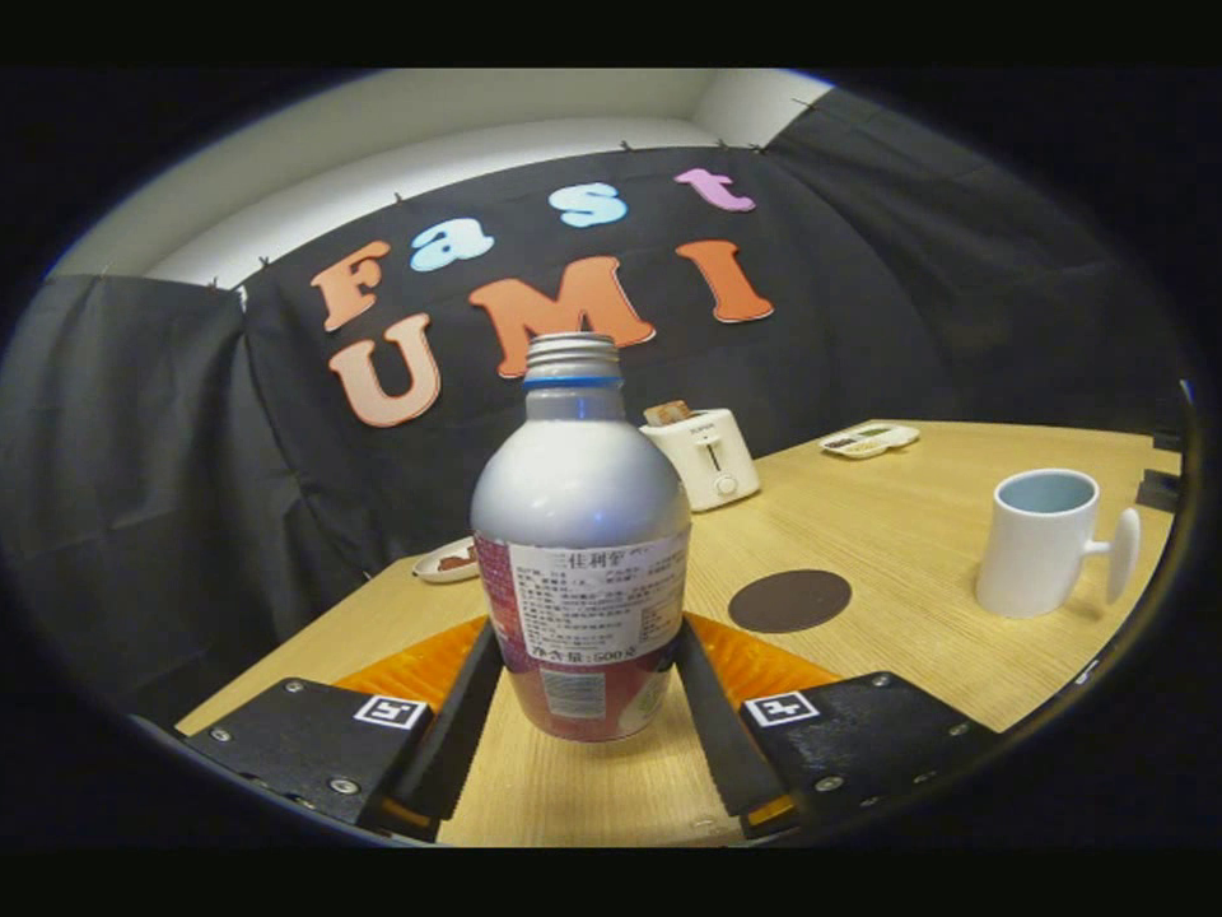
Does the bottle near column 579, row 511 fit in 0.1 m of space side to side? Yes.
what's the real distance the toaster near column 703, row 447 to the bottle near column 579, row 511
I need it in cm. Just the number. 45.1
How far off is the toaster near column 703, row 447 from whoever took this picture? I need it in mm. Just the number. 517
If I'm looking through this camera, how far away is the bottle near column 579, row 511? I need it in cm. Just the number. 10.0
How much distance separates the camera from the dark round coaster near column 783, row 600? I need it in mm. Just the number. 272
